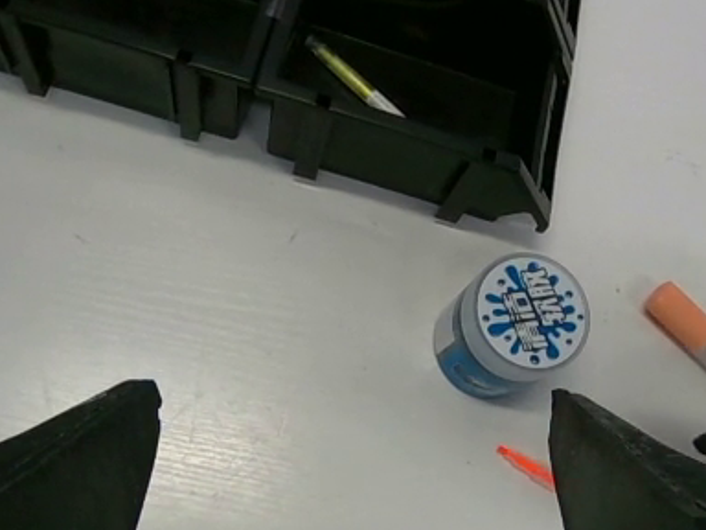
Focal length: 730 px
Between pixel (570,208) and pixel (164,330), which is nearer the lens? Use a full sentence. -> The nearer to the camera, of pixel (164,330) and pixel (570,208), is pixel (164,330).
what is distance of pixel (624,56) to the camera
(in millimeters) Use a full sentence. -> From where the picture was taken, pixel (624,56) is about 517 mm away.
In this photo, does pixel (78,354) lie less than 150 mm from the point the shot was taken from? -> no
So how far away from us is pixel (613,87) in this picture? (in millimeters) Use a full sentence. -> The camera's distance to pixel (613,87) comes out to 505 mm.
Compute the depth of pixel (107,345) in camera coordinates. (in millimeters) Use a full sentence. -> From the look of it, pixel (107,345) is 387 mm from the camera.
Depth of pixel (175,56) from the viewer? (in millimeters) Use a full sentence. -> The distance from the camera to pixel (175,56) is 367 mm.
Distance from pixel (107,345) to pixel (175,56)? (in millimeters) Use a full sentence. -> The 3D distance between pixel (175,56) and pixel (107,345) comes to 153 mm.
